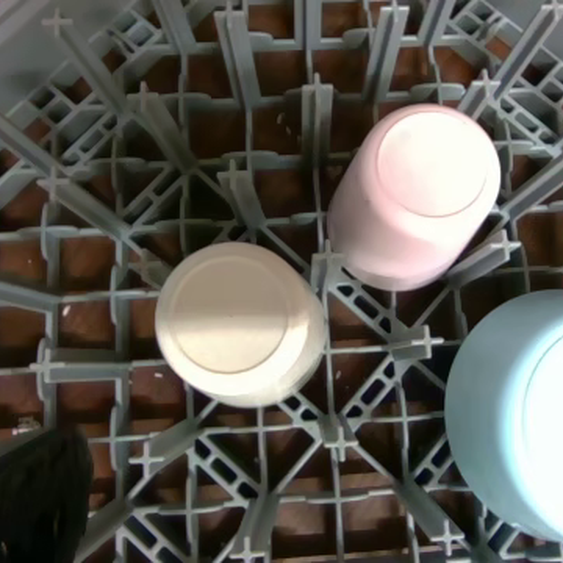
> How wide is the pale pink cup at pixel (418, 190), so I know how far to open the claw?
Around 57 millimeters, I'd say.
